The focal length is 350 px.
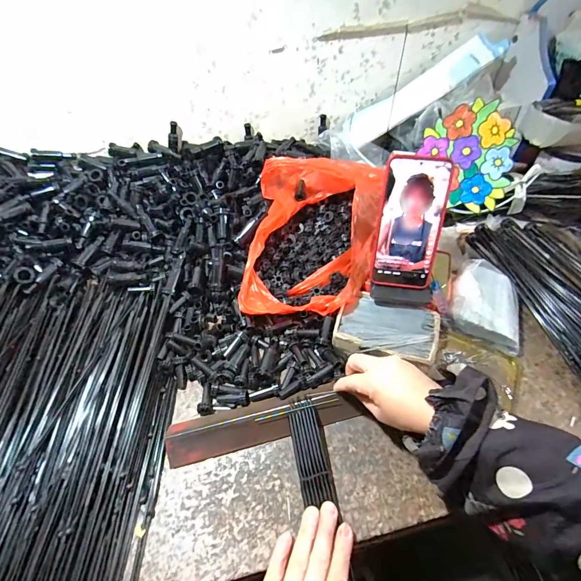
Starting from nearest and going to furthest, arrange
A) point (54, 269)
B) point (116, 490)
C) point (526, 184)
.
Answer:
point (116, 490)
point (54, 269)
point (526, 184)

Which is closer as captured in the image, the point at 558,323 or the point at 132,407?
the point at 132,407

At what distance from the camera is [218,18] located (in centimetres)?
56.4

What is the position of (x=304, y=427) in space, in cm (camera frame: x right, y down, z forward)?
(1.6, 15.3, 39.3)

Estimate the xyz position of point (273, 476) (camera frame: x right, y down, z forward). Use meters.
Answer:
(-0.019, 0.203, 0.383)

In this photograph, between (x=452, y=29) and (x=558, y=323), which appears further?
(x=452, y=29)

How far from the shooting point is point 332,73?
656mm

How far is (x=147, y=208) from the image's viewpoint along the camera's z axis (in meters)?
0.60

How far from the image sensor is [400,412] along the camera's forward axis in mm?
339

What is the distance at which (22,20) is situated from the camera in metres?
0.52

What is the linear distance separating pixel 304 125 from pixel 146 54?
0.30 metres

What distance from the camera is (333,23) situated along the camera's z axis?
0.59 m

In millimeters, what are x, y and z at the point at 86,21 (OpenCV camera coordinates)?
(-317, -417, 547)

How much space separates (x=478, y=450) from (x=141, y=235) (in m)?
0.55

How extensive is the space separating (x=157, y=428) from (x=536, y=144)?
78.1 cm

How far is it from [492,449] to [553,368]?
235 mm

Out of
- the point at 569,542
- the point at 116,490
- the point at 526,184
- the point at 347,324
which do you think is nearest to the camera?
the point at 569,542

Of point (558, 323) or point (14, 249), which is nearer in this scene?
point (558, 323)

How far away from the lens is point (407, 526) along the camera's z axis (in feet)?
1.16

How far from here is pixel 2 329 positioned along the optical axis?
0.48 metres

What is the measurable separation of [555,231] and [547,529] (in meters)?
0.51

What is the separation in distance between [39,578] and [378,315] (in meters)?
0.45

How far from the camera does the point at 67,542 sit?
0.34 m
